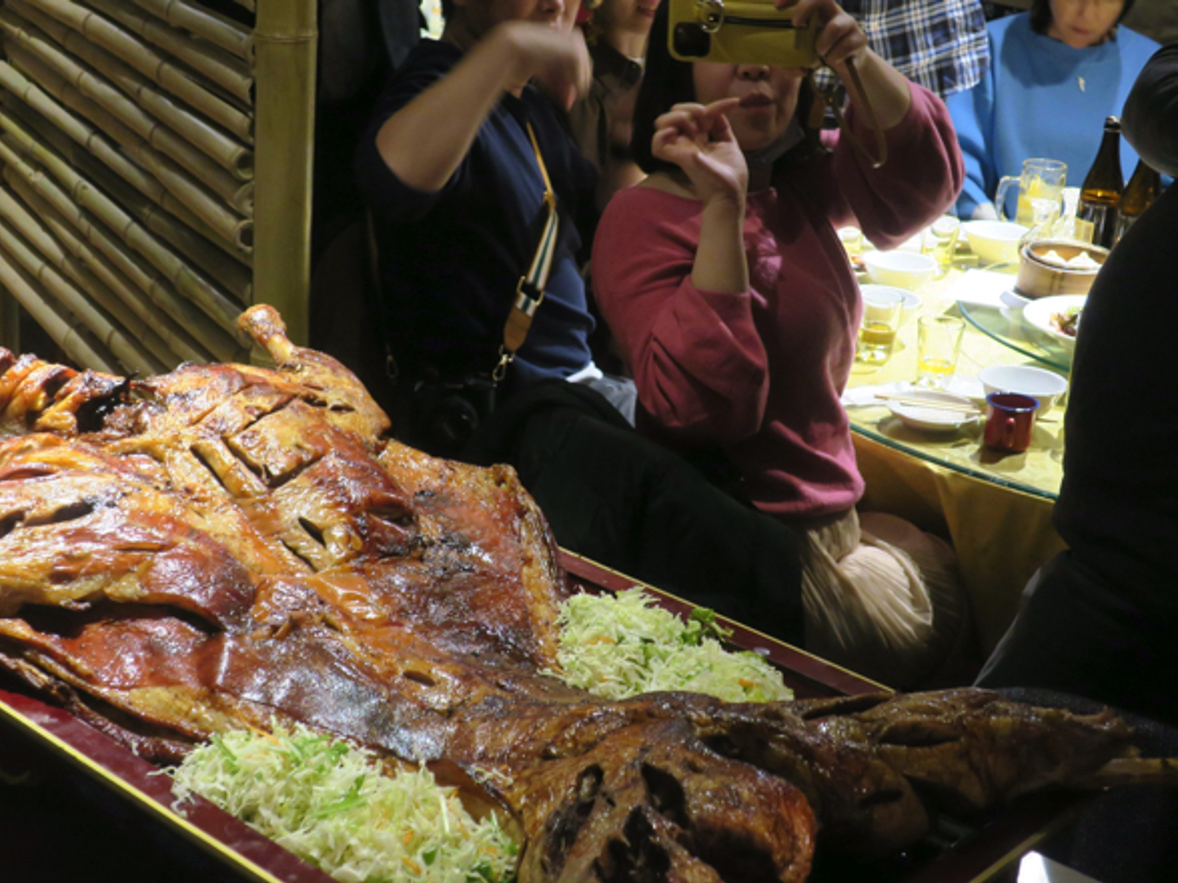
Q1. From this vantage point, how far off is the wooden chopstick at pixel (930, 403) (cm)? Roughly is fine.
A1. 238 cm.

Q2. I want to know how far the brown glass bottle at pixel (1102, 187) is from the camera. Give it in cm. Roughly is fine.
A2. 297 cm.

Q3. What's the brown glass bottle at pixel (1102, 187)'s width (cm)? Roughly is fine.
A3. 7 cm.

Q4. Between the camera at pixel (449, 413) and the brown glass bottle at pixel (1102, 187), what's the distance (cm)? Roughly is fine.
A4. 135 cm.

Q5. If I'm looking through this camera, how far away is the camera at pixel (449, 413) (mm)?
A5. 2323 mm.

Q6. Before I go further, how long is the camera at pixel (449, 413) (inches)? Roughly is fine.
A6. 5 in.

